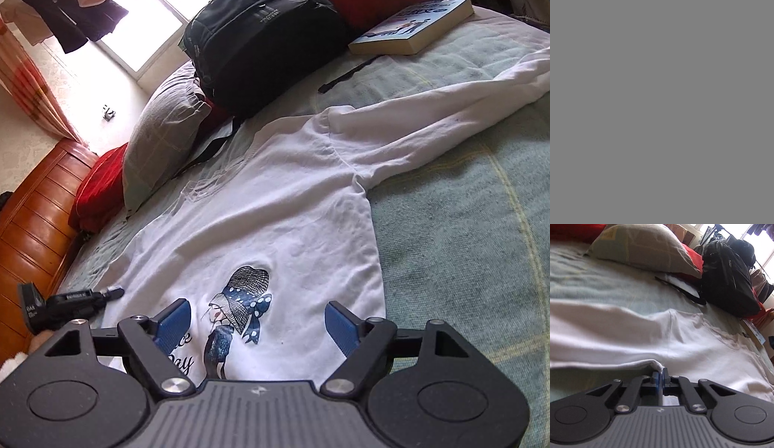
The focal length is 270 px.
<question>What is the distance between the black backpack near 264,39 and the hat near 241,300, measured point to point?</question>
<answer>45.7cm</answer>
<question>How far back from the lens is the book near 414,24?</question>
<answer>Roughly 35.5cm.</answer>
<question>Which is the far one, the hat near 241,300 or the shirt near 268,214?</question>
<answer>The shirt, by depth.</answer>
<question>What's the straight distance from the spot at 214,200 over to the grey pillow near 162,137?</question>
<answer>40.9cm</answer>
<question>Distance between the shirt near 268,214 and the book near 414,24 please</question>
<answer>About 44.0cm.</answer>
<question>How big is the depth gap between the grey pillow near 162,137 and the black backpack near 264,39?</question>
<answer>Just about 25.2cm.</answer>
